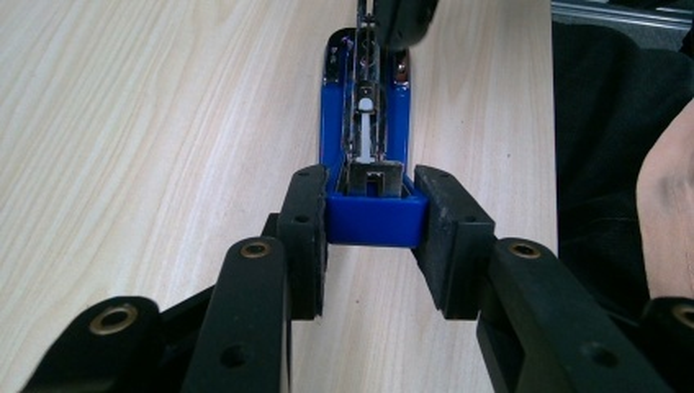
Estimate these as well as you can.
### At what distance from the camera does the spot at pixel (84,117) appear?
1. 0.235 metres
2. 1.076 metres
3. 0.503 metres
1

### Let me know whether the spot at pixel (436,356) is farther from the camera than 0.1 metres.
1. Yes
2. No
1

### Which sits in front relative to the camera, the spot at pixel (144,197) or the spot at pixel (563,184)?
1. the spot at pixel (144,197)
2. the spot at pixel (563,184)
1

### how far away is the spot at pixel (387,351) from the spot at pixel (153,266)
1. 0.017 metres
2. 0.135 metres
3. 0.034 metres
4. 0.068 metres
2

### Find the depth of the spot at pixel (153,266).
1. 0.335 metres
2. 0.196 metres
2

